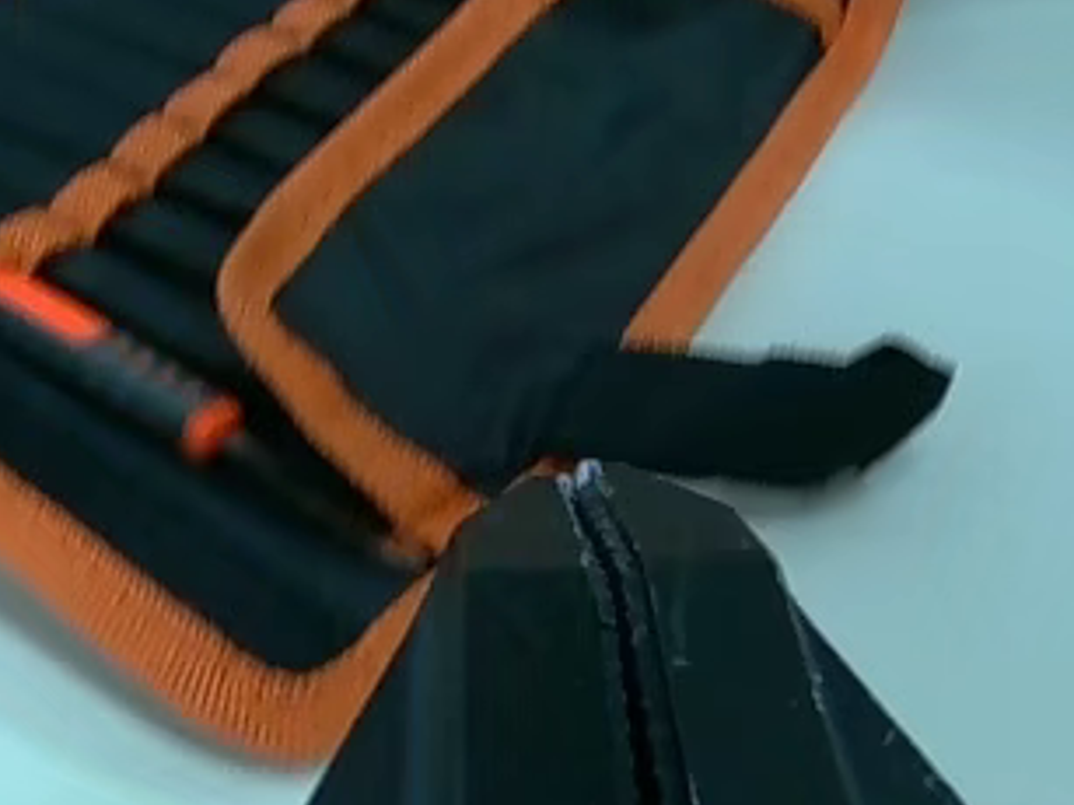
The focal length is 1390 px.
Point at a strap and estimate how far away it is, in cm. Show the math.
Position in the image: (676, 414)
Edge pixels: (547, 418), (928, 413)
Apparent span = √((928 - 547)² + (418 - 413)²) = 381 px
Actual span ≈ 5.3 cm
Distance from the camera = focal length · actual span / apparent span = 1390 · 5.3 / 381 = 19.3 cm
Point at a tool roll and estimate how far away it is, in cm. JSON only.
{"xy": [309, 197], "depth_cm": 21.1}
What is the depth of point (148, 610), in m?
0.17
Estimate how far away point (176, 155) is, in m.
0.23
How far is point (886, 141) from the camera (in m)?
0.24
